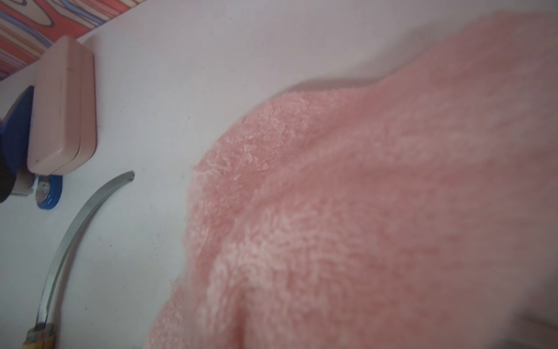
What's the camera's distance to the point at (415, 37)? Reply in plain English.
=> Roughly 12.1 centimetres.
Which is closer to where the photo was taken from, the point at (211, 125) or the point at (163, 79)? Reply in plain English.
=> The point at (211, 125) is closest.
Which is the far one, the point at (389, 30) or the point at (194, 142)? Reply in plain English.
=> the point at (194, 142)
From the camera's point of view, is the point at (94, 77) or the point at (153, 208) farther away? Reply in plain English.
=> Looks like the point at (94, 77).
For the log: distance between the point at (94, 77) and the point at (153, 208)? Reply in plain English.
=> Somewhere around 21.3 centimetres.
I want to know how far the point at (163, 79) is from the point at (194, 142). Reply in plain English.
=> Roughly 8.7 centimetres in a straight line.
